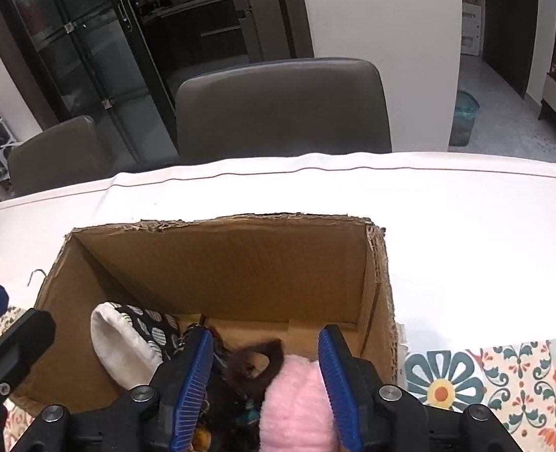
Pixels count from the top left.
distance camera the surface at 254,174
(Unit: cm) 45.8 centimeters
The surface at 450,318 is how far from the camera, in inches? 10.4 inches
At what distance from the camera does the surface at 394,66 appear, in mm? 1054 millimeters
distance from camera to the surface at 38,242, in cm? 47.1 centimeters
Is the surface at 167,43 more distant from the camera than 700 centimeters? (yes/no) no
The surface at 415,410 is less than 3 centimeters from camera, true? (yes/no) no
